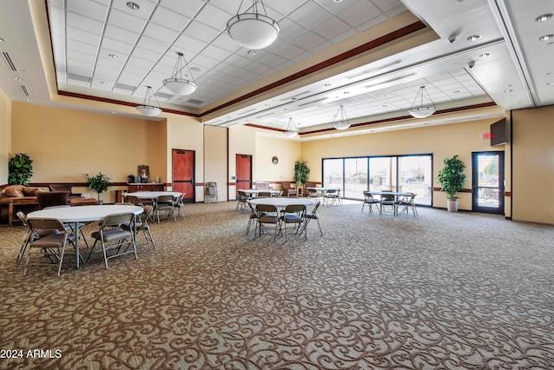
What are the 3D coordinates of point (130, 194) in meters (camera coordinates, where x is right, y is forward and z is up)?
(-4.16, 7.53, -0.28)

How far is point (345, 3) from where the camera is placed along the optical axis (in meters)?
4.64

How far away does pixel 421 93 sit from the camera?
9147mm

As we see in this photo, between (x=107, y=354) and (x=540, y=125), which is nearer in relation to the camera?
(x=107, y=354)

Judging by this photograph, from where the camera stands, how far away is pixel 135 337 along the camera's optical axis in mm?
2347

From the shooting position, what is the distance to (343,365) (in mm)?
2035

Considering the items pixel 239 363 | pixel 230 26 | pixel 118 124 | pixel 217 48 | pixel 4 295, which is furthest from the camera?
pixel 118 124

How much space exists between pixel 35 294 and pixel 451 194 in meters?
12.4

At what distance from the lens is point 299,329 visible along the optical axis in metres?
2.50

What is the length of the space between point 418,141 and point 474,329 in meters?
11.0

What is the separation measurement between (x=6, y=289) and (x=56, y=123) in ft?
28.8

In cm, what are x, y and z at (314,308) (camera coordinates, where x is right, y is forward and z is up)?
(41, 289, -135)

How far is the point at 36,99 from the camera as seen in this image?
8638 mm

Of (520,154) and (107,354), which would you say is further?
(520,154)

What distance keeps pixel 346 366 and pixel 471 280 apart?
2.72 metres

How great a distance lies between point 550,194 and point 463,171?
2.89 meters

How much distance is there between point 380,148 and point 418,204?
10.6 ft

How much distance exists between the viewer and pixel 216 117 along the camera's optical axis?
36.3ft

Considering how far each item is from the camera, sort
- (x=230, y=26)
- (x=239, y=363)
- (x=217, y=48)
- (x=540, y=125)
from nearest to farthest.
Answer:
(x=239, y=363) < (x=230, y=26) < (x=217, y=48) < (x=540, y=125)

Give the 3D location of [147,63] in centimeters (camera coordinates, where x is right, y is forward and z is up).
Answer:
(-356, 727, 332)

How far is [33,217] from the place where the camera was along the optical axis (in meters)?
3.71

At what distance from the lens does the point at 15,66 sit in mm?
5876

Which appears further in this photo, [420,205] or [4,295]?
[420,205]
